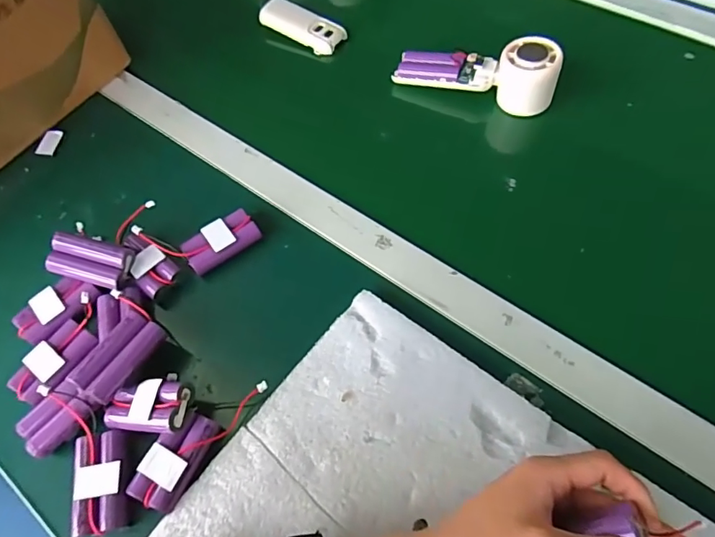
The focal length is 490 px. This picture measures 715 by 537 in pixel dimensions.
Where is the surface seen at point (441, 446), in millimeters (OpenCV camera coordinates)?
(58, 124, 343)

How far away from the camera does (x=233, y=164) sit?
48.8 cm

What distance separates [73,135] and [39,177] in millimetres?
59

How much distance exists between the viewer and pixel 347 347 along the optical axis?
37.9 centimetres

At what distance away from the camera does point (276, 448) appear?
347 millimetres

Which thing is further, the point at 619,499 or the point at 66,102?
the point at 66,102

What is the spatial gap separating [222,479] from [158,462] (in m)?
0.046

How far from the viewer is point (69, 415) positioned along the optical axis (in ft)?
1.188

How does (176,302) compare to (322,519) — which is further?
(176,302)

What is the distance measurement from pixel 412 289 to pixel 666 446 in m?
0.211

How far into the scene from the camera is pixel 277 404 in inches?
14.27

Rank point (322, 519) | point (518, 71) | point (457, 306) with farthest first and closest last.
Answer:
1. point (518, 71)
2. point (457, 306)
3. point (322, 519)

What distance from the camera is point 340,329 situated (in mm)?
386

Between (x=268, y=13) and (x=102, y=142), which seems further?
(x=268, y=13)

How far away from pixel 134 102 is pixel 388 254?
33.6 centimetres

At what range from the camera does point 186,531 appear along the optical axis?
0.327 metres

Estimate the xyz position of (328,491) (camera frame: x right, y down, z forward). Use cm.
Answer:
(-2.0, 15.1, 33.2)

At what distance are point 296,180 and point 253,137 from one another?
0.641 ft

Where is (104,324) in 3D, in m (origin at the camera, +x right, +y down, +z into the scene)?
(-0.209, 0.046, 0.400)

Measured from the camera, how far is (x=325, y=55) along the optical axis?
1.859 feet

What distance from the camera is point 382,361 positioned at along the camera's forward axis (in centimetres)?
37.2

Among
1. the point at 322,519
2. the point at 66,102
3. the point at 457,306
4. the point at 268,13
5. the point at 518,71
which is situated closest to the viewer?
the point at 322,519

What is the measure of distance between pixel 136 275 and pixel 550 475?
34.5 centimetres
